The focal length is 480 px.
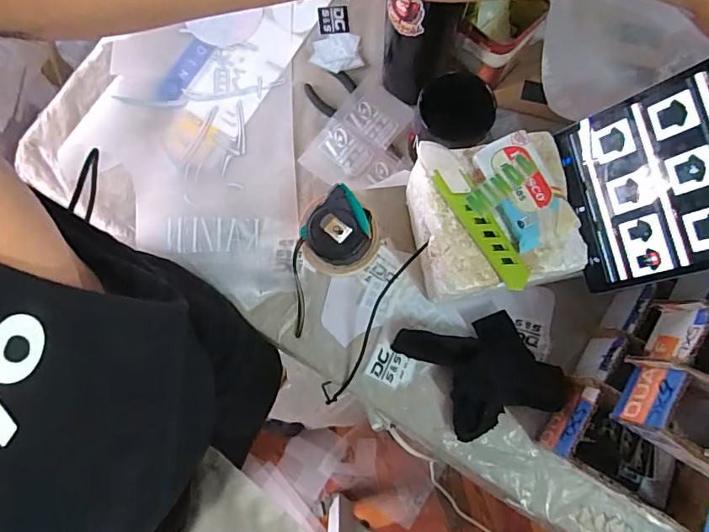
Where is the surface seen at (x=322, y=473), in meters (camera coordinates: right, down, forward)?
(-0.076, 0.502, 1.168)

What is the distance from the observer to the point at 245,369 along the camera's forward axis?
51.1cm

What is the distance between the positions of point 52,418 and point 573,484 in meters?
0.507

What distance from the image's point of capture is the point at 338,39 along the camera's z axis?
608mm

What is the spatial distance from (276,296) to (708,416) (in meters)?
0.444

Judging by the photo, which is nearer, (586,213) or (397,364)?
(586,213)

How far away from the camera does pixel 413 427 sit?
530 millimetres

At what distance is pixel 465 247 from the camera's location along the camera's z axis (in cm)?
44.9

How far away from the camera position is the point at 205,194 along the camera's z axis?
562 millimetres

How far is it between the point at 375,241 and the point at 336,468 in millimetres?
824

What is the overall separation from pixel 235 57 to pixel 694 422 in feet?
2.113

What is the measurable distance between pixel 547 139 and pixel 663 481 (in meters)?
0.377

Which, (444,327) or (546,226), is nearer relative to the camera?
(546,226)

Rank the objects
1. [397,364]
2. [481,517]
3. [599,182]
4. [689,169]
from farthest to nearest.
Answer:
[481,517], [397,364], [599,182], [689,169]

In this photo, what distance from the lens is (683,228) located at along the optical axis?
0.404m

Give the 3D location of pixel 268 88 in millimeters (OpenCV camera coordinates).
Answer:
(-107, -219, 597)

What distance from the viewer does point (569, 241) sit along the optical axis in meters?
0.447

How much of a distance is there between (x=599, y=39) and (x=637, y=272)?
35.6cm

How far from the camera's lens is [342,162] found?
0.571 meters

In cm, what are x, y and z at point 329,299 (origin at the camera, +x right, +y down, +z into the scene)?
(-2.8, 3.8, 54.9)

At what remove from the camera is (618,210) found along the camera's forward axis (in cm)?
44.2

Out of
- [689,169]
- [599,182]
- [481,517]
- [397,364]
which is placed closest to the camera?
[689,169]

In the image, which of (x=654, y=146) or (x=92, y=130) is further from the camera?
(x=92, y=130)
